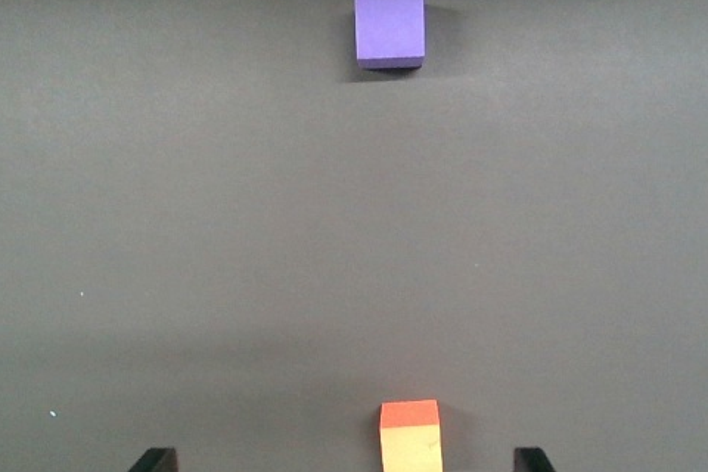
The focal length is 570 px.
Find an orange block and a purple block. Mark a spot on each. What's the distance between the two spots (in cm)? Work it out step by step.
Orange block: pixel (409, 427), depth ≈ 58.3 cm
Purple block: pixel (390, 14), depth ≈ 50.7 cm
Difference across the image ≈ 39.0 cm
Depth difference = 58.3 − 50.7 = 7.6 cm
Total distance = √(difference across the image² + depth difference²) = √(39.0² + 7.6²) = 39.7 cm
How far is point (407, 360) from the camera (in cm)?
62.6
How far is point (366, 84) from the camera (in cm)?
57.5
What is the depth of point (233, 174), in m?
0.60
